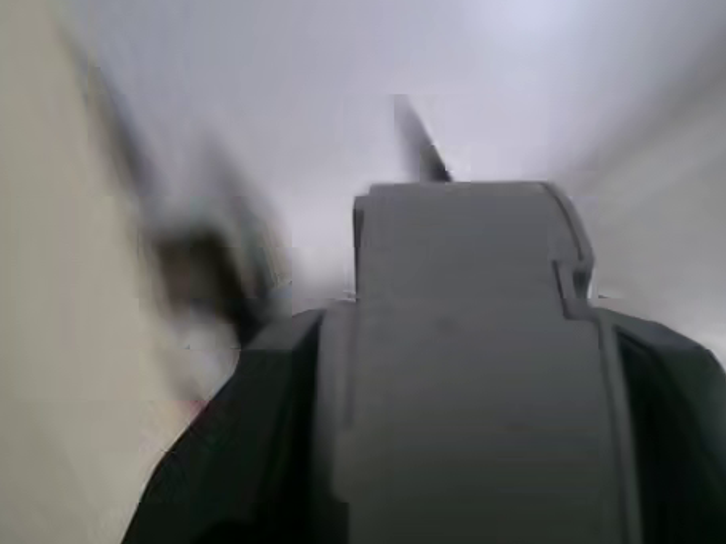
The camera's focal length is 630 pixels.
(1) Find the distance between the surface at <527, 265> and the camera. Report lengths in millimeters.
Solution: approximately 81 millimeters
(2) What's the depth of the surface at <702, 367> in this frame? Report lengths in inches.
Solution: approximately 2.7 inches
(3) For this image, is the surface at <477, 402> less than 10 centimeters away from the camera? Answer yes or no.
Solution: yes
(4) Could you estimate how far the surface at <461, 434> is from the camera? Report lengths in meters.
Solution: approximately 0.066 meters
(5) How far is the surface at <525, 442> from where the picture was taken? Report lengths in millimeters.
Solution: approximately 65 millimeters
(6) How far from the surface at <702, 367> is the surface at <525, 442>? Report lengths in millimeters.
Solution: approximately 23 millimeters
